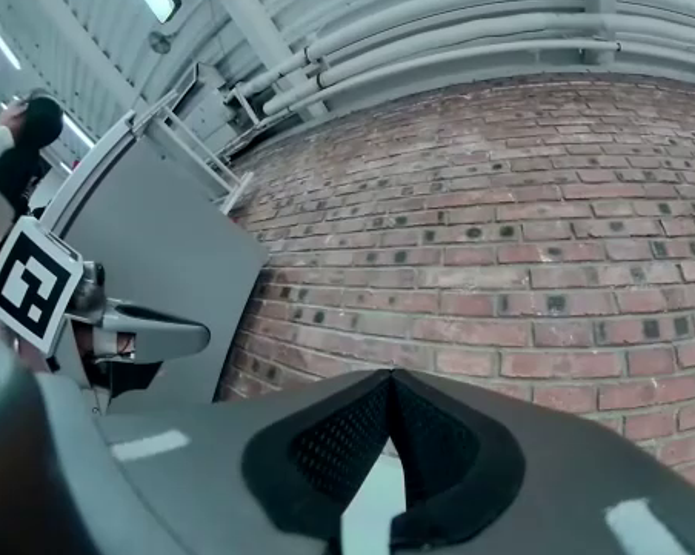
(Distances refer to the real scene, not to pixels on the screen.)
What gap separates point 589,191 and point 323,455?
0.704 metres

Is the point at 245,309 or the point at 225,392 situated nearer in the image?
the point at 225,392

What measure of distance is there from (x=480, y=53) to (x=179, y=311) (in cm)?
143.2

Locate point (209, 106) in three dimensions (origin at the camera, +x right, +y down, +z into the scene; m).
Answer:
(-1.115, -1.257, 1.434)

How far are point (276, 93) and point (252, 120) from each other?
0.852ft

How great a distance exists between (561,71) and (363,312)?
139.8 cm

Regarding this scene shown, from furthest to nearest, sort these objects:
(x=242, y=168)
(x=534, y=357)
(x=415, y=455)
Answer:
(x=242, y=168) → (x=534, y=357) → (x=415, y=455)

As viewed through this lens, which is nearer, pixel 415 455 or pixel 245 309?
pixel 415 455

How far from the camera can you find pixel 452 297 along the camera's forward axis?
0.453 m

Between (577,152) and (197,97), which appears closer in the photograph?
(577,152)

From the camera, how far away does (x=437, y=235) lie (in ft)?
1.761

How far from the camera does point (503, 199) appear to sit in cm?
47.8

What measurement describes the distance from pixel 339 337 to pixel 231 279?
35.0cm

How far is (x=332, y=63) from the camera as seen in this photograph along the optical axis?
108.0 cm

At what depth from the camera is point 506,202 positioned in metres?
0.470

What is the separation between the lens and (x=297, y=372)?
576 mm

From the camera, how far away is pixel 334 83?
1.023 meters

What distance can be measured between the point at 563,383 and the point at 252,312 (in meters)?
0.837

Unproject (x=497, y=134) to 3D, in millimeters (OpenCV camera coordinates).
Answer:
(480, -472, 576)

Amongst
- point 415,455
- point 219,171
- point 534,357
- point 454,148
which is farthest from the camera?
point 219,171

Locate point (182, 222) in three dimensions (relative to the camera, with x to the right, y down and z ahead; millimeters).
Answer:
(-409, -125, 518)

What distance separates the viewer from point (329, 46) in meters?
0.848

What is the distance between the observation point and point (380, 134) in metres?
0.909
